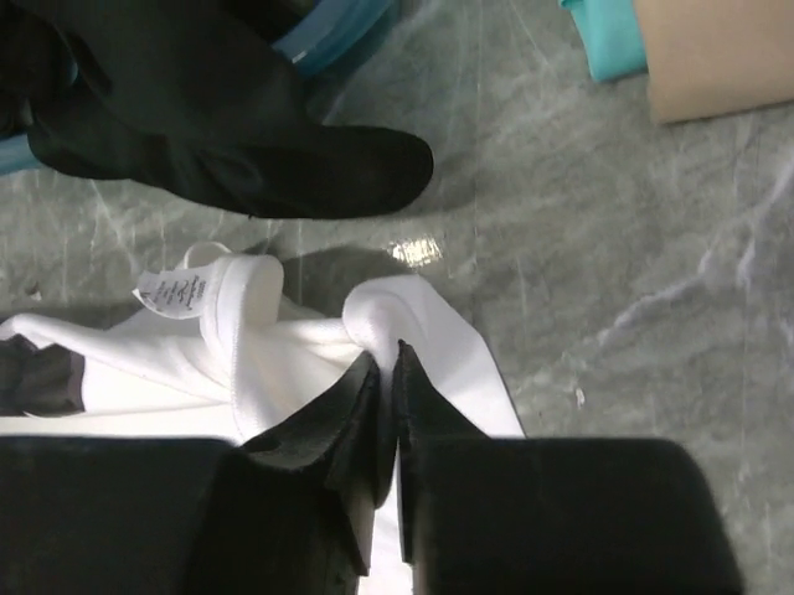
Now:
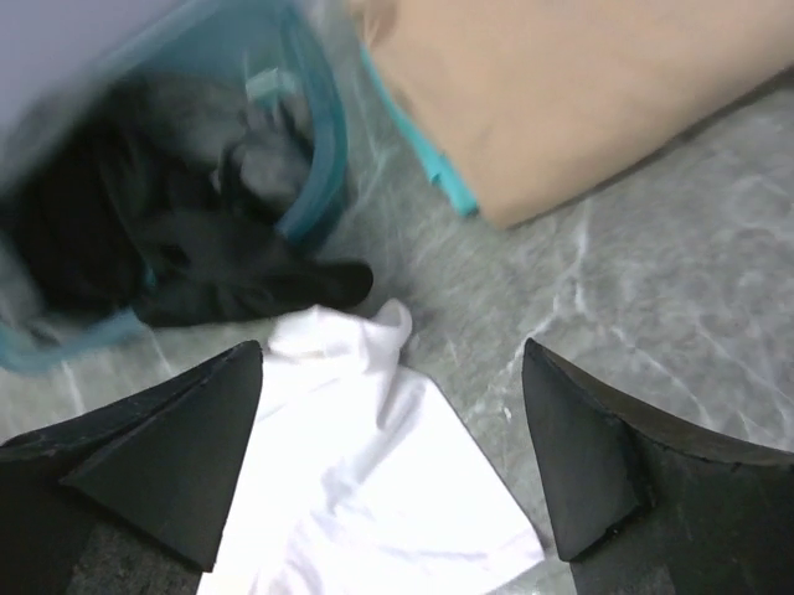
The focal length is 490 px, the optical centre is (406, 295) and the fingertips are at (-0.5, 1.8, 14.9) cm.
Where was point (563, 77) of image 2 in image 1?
out of view
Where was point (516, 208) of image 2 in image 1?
[707, 93]
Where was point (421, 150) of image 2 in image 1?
out of view
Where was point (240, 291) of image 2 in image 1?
[206, 156]
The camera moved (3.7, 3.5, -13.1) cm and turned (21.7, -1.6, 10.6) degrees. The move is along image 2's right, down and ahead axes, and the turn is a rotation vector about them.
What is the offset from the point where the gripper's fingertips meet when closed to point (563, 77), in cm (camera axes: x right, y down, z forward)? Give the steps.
Match in image 1: out of view, so can't triangulate
Depth by eye ≈ 31.5 cm
Right of the camera ≈ 10.2 cm
Down from the camera ≈ -14.2 cm
From the fingertips = (right, down, depth) - fingertips = (10.2, -14.2, 31.5) - (-0.5, 1.8, 14.9) = (10.7, -16.0, 16.6) cm
Between the fingers? no
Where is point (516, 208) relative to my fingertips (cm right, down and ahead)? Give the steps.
Match in image 1: (707, 93)
Lens distortion: small
Without the rotation = (707, 93) rotated by (-21.7, 1.6, -10.6) degrees = (674, 239)
Disparity in x = 674 - 516 = 158 px
Pixels from centre = 674 - 406 = 268 px
Depth = (focal length * move right - pixels from centre * move ahead) / disparity = (490 * 3.7 - 268 * (-13.1)) / 158 = (1813 - (-3510.8)) / 158 = 5323.8 / 158 = 33.7 cm
Right of the camera = (x - centre x) * depth / focal length = (516 - 406) * 33.7 / 490 = 7.6 cm
Down from the camera = (y - centre y) * depth / focal length = (208 - 295) * 33.7 / 490 = -6.0 cm
From the fingertips = (right, down, depth) - fingertips = (7.6, -6.0, 33.7) - (-0.5, 1.8, 14.9) = (8.1, -7.8, 18.8) cm
Between the fingers? no
